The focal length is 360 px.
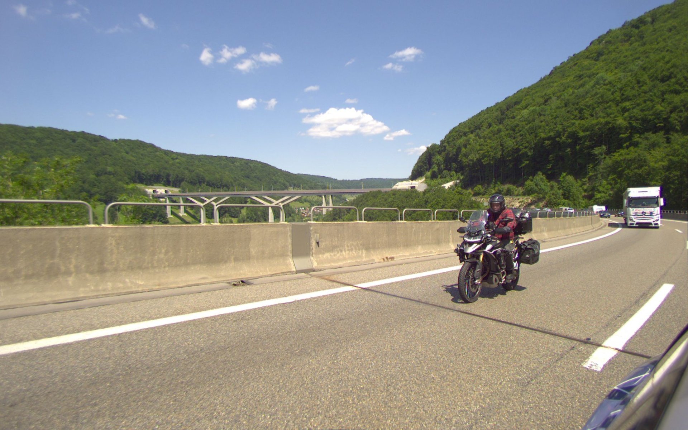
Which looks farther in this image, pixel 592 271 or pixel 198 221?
pixel 592 271

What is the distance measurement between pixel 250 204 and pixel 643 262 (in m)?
11.3

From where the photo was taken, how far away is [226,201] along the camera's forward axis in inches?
301

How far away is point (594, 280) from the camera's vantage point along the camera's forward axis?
7.69 m

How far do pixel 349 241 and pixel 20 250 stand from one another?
22.2 feet

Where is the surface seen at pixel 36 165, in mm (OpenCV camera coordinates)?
(-14508, -2079, 17018)

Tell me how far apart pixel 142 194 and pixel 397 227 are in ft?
63.6

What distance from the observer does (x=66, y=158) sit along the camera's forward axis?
56.3 ft

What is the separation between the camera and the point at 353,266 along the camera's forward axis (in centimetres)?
920

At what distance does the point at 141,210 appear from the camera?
24.4m

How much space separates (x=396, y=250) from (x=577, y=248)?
8790mm

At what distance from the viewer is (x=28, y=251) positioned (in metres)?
5.51

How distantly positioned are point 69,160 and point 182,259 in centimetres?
1491

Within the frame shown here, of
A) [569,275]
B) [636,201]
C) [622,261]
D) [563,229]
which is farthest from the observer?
[636,201]

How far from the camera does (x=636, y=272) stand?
8.77 meters

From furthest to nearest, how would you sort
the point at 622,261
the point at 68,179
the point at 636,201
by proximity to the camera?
1. the point at 636,201
2. the point at 68,179
3. the point at 622,261

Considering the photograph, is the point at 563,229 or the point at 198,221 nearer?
the point at 198,221

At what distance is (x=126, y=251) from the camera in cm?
635

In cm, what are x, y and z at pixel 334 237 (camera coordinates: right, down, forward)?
(-13, 67, 945)

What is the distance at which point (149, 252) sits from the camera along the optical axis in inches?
258

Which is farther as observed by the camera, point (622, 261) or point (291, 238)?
point (622, 261)

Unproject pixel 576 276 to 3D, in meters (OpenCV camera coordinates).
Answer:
(5.46, 1.45, 8.21)

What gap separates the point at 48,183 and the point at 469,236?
733 inches
